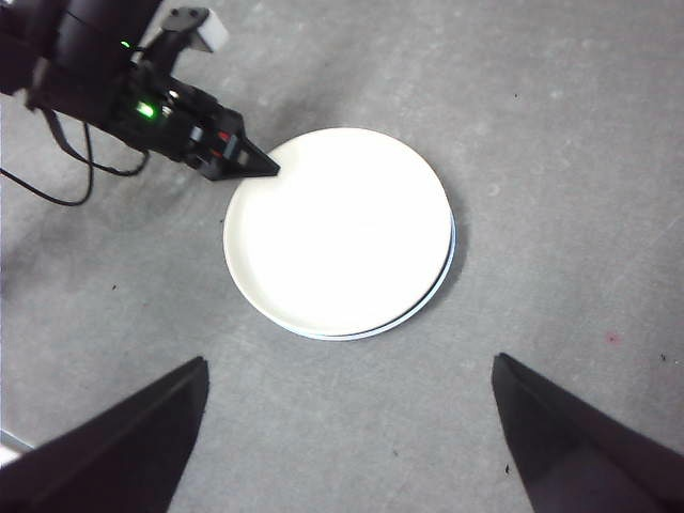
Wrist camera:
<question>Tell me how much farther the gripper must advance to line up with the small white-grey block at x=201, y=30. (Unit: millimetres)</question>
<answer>Estimated 306 millimetres.</answer>
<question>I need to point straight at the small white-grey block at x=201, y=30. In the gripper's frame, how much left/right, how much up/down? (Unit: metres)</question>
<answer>Move the gripper 0.115 metres to the left and 0.098 metres up.</answer>
